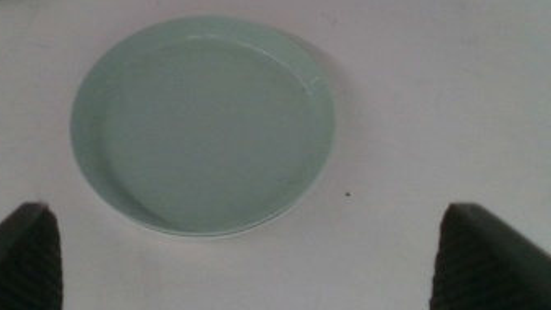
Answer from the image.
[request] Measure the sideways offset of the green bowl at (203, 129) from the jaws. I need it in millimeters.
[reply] Left 11mm
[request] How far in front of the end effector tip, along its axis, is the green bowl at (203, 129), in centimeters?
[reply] 37.3cm
